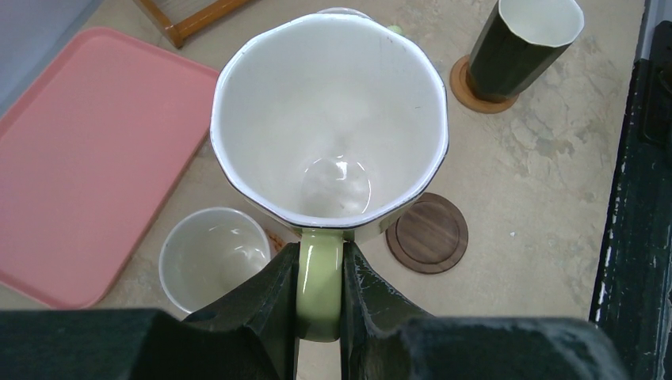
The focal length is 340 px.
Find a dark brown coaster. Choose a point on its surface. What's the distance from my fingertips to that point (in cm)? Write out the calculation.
Where the fingertips would meet: pixel (323, 251), depth ≈ 14.8 cm
Dark brown coaster: pixel (428, 235), depth ≈ 36.9 cm
Forward = object depth - fingertip depth = 36.9 - 14.8 = 22.1 cm
Right of the fingertips ≈ 10.2 cm
Down from the fingertips ≈ 2.1 cm
Total distance = √(forward² + right² + down²) = √(22.1² + 10.2² + 2.1²) = 24.4 cm
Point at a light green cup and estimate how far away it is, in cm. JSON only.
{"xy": [330, 122], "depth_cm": 15.6}
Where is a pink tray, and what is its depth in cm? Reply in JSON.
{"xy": [104, 127], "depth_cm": 39.9}
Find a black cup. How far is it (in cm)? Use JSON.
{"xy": [532, 28], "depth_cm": 34.9}
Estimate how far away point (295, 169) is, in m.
0.157
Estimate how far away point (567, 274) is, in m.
0.366
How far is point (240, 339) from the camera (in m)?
0.043
